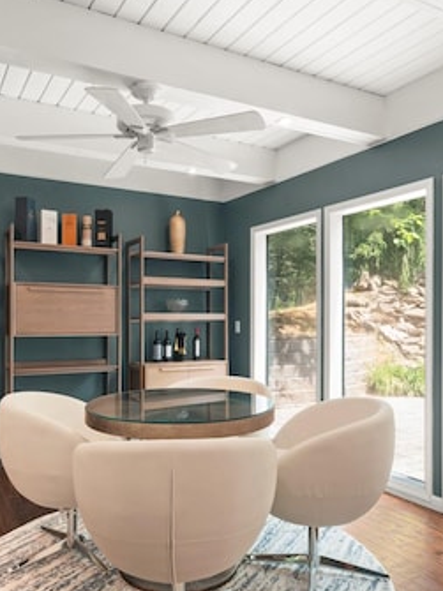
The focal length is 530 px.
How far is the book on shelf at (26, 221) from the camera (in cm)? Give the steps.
Endpoints: (25, 196), (25, 241)
Physical span ≈ 38.4 cm
Span in pixels = 241 - 196 = 45 px
Distance from the camera = focal length * physical span / span in pixels = 530 * 38.4 / 45 = 452.3 cm
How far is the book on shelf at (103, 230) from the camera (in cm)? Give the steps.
Endpoints: (102, 208), (105, 246)
Physical span ≈ 34.7 cm
Span in pixels = sqrt((105 - 102)^2 + (246 - 208)^2) = 38 px
Distance from the camera = focal length * physical span / span in pixels = 530 * 34.7 / 38 = 484.0 cm
